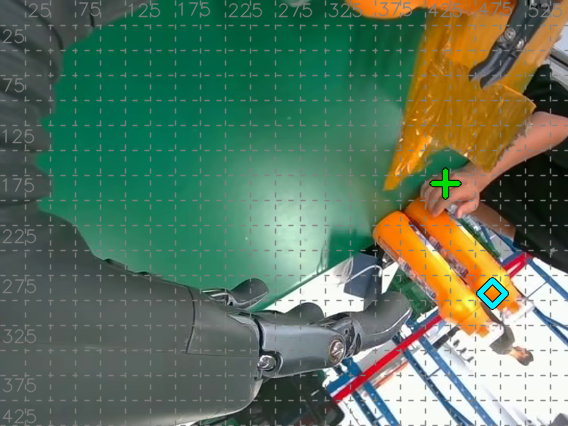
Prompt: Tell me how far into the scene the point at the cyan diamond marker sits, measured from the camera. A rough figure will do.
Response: Approx. 21 inches.

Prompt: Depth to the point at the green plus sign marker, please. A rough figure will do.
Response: Approx. 23 inches.

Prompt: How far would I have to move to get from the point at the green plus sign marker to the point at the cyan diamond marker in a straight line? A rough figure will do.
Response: Approx. 7 inches.

